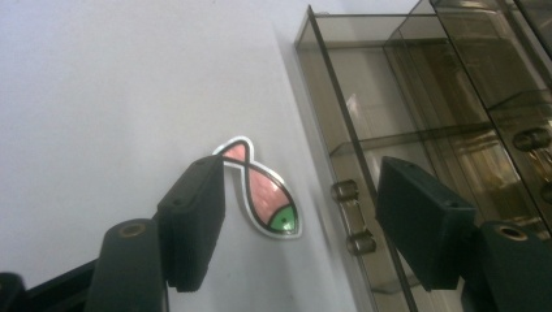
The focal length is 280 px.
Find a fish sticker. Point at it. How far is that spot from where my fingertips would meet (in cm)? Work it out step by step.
Where the fingertips would meet: pixel (297, 172), depth ≈ 11.2 cm
Fish sticker: pixel (268, 202), depth ≈ 13.8 cm
Ahead = object depth − fingertip depth = 13.8 − 11.2 = 2.6 cm
Right of the fingertips ≈ -1.2 cm
Down from the fingertips ≈ 1.6 cm
Total distance = √(ahead² + right² + down²) = √(2.6² + (-1.2)² + 1.6²) = 3.3 cm
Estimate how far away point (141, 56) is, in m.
0.15
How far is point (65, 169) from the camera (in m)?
0.12
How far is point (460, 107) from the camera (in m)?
0.20
